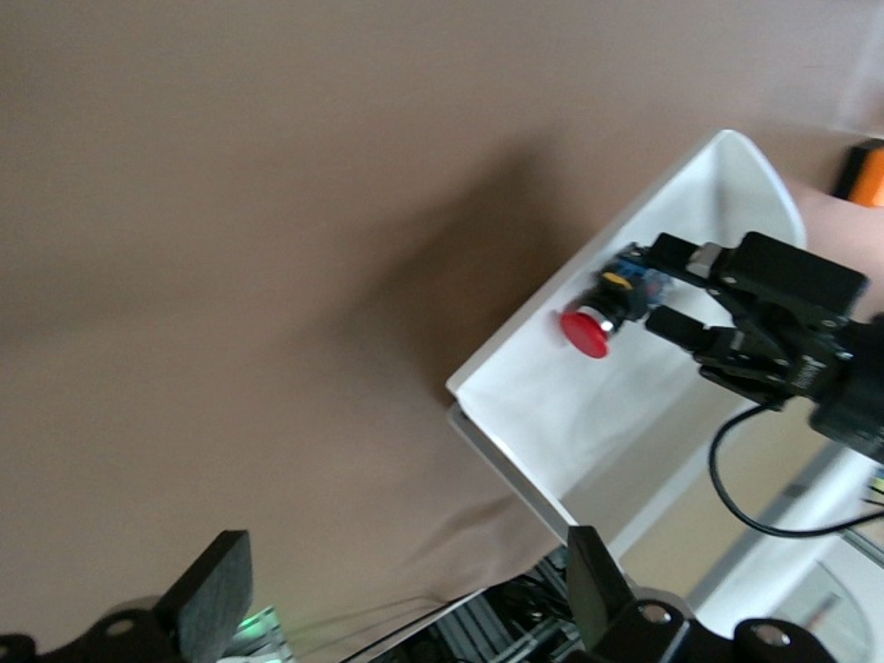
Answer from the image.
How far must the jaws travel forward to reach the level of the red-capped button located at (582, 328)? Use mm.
Something like 203 mm.
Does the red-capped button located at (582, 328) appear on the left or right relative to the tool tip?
I'm going with right.
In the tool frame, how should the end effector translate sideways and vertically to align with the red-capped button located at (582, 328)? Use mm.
It's 102 mm right and 51 mm up.
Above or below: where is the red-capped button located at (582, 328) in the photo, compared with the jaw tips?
The red-capped button located at (582, 328) appears above the jaw tips in the photo.
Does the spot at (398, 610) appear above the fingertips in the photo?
No.
